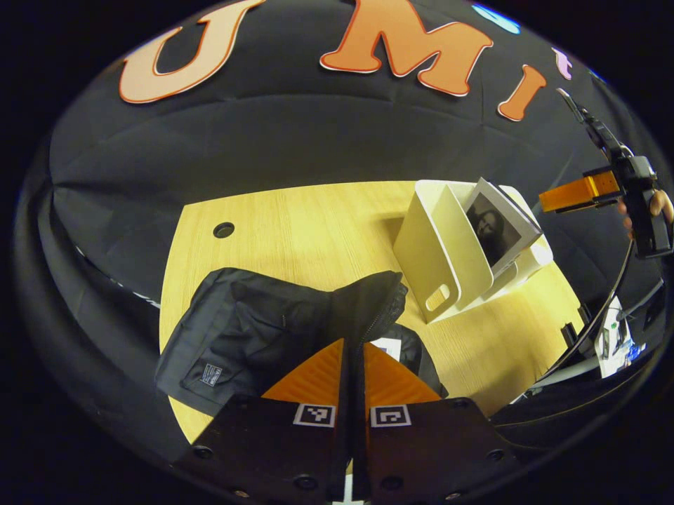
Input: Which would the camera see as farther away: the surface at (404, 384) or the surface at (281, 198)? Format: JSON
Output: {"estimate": "surface at (281, 198)"}
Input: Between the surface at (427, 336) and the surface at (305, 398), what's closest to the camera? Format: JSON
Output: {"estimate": "surface at (305, 398)"}
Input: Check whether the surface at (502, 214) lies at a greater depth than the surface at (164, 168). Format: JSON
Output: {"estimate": false}
